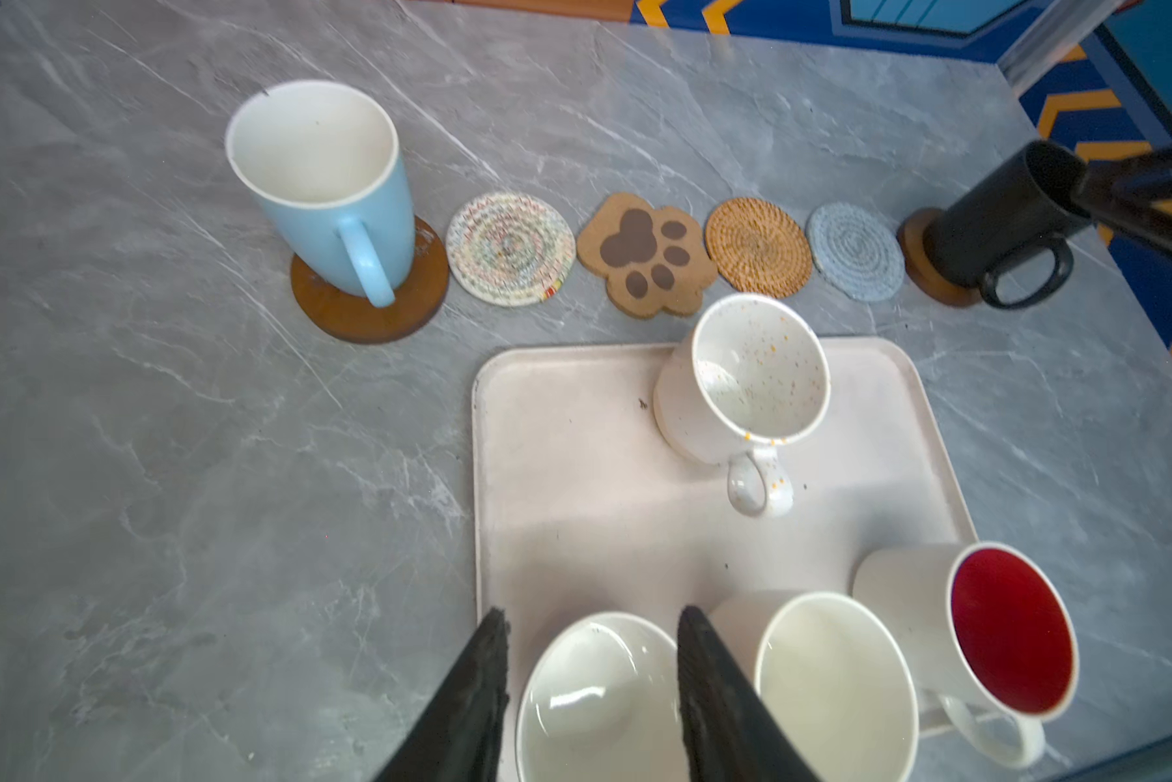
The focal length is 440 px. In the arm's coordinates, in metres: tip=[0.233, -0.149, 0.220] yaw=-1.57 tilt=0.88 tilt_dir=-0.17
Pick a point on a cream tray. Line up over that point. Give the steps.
Cream tray: at (573, 474)
Spot straight below the gripper: (526, 598)
Offset right in the image ≈ 0.029 m
Offset up in the image ≈ 0.075 m
Image right, in the arm's axes = (cos(yaw), sin(yaw)) = (cos(-1.57), sin(-1.57)) = (0.001, -1.000)
Image up, in the arm's axes = (-sin(yaw), cos(yaw)) = (1.000, 0.001)
Move = offset right × image right + offset up × image up = 0.029 × (0.001, -1.000) + 0.075 × (1.000, 0.001) = (0.075, -0.029) m
Target = tip + move = (0.233, -0.149) + (0.075, -0.029) = (0.308, -0.178) m
Length of the move = √(0.075² + (-0.029)²) = 0.080 m
Lined up already (within 0.02 m)? 0.080 ≥ 0.02, so no
